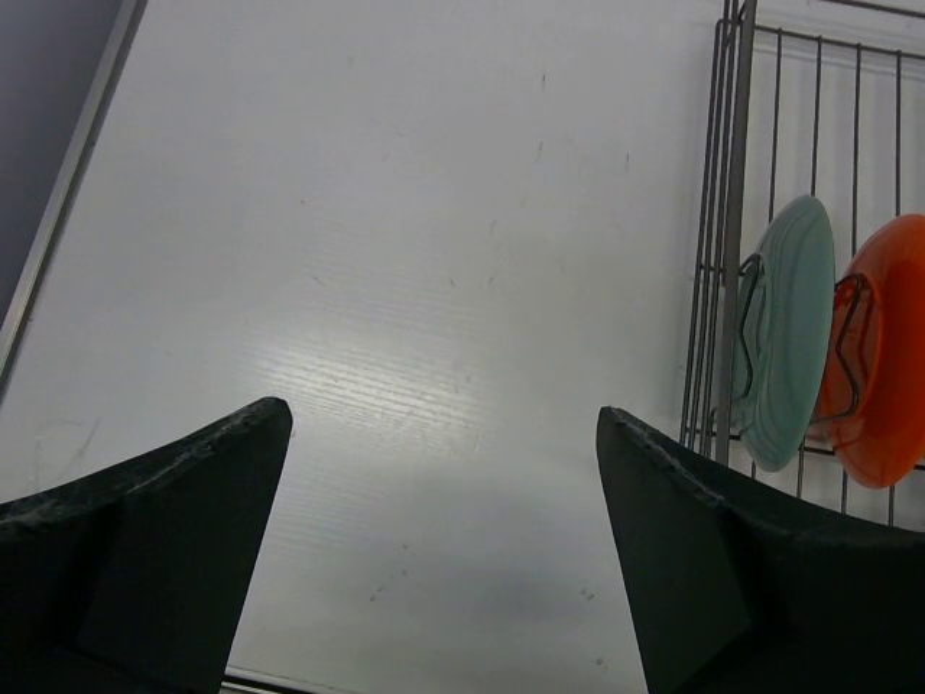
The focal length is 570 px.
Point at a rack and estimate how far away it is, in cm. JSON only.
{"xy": [788, 136], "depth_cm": 41.2}
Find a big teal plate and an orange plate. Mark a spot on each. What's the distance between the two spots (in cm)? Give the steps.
Big teal plate: pixel (785, 321), depth: about 26.0 cm
Orange plate: pixel (878, 441), depth: about 27.8 cm
Difference across the image: about 8.1 cm
Depth difference = 27.8 - 26.0 = 1.8 cm
Total distance = sqrt(difference across the image^2 + depth difference^2) = sqrt(8.1^2 + 1.8^2) = 8.3 cm
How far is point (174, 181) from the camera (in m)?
0.389
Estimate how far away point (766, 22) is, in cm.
43.1
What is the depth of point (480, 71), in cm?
41.4
